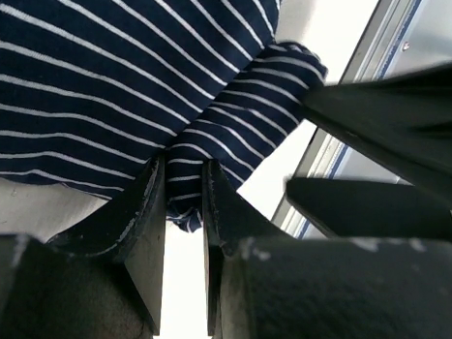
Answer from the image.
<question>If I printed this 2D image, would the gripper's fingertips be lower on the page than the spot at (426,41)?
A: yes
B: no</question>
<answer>A</answer>
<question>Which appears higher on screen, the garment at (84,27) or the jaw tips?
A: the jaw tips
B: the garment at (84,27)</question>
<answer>B</answer>
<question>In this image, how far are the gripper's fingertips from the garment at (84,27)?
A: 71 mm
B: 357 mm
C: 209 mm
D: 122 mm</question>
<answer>A</answer>
